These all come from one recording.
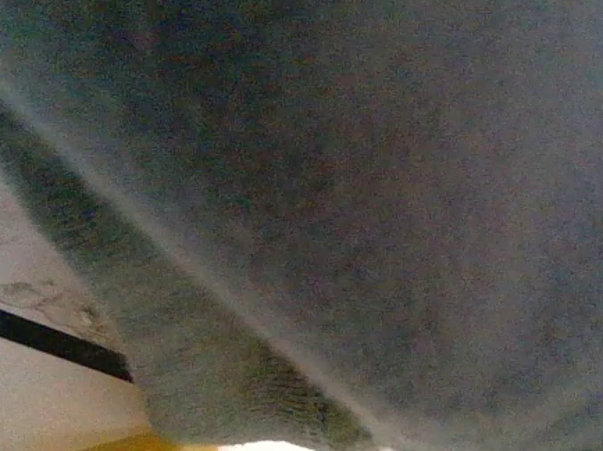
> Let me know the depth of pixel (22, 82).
6.9 cm
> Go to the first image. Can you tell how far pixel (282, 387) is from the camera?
8.3 cm
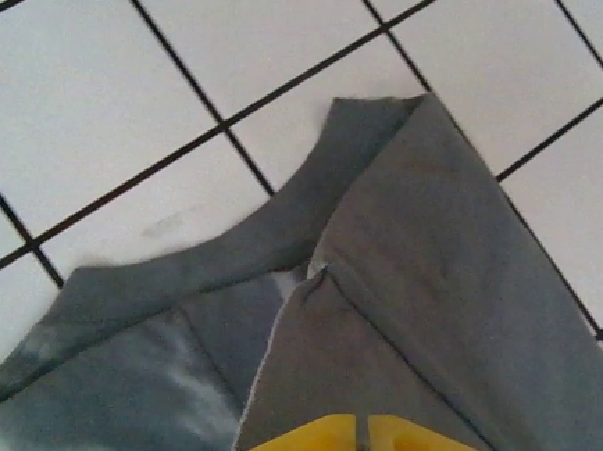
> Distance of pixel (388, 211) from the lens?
27.1 cm
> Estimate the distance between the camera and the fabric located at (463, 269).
27.1 cm
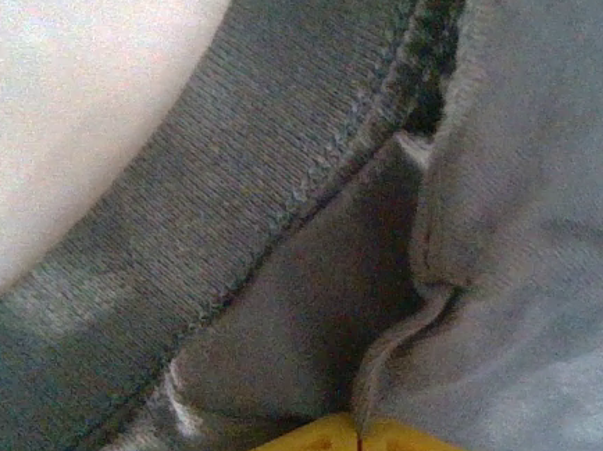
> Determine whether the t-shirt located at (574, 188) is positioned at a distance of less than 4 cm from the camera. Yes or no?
no
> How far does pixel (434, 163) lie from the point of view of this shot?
8.2 cm
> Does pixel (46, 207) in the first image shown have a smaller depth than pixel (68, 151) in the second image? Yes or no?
yes
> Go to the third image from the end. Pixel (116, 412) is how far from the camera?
8.4 cm
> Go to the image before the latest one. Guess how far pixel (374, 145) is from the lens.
27.6 cm
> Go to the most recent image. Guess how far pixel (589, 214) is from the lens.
9.2 cm
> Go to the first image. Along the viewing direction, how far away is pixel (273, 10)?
7.2 cm
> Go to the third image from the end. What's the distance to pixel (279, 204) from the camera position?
7.5 cm
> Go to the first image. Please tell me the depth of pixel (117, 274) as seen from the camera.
7.7 cm
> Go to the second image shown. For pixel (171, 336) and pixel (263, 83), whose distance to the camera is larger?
pixel (263, 83)
